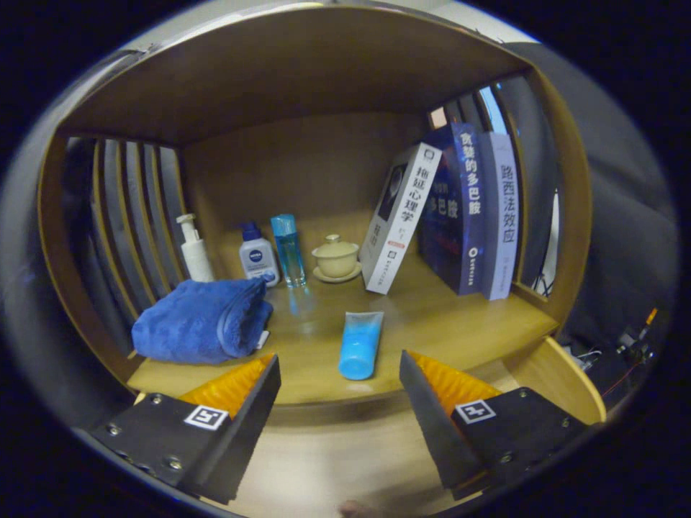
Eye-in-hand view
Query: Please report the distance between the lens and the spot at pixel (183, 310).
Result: Somewhere near 22.8 cm.
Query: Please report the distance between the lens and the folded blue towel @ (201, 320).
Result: Somewhere near 20.6 cm.
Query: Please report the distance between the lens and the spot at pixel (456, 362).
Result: Somewhere near 18.9 cm.
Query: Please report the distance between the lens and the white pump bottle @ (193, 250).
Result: Somewhere near 34.4 cm.
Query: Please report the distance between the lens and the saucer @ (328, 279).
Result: Somewhere near 39.5 cm.
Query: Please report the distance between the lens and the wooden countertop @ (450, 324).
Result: Somewhere near 25.0 cm.
